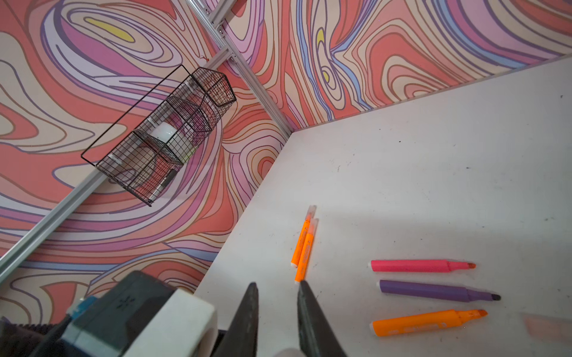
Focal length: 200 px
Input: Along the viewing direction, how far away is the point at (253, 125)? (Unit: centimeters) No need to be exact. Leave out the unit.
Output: 79
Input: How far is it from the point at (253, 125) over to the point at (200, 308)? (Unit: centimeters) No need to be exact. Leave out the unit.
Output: 75
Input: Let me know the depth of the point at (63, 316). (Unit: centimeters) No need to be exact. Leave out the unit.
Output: 46
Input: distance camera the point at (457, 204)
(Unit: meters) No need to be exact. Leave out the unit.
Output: 0.30
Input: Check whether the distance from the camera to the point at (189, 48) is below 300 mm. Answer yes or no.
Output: no
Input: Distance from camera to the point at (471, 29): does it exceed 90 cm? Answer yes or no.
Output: no
